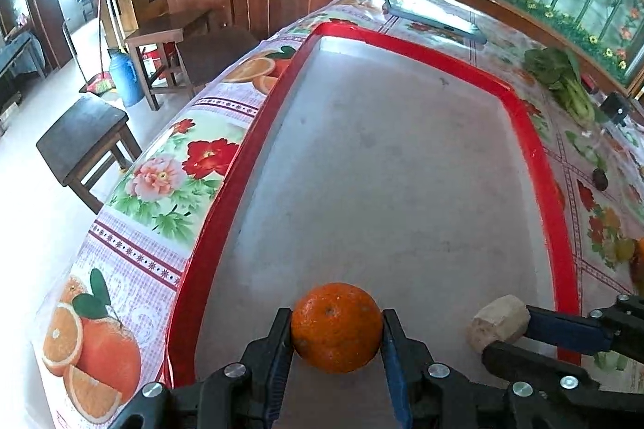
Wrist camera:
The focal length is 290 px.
Prompt: Against the wide pale beige cut chunk at (501,321), is the orange at (336,321) positioned right or left in this shot?
Response: left

Prompt: Is the orange at (336,321) under 2.6 inches across? Yes or no?
Response: yes

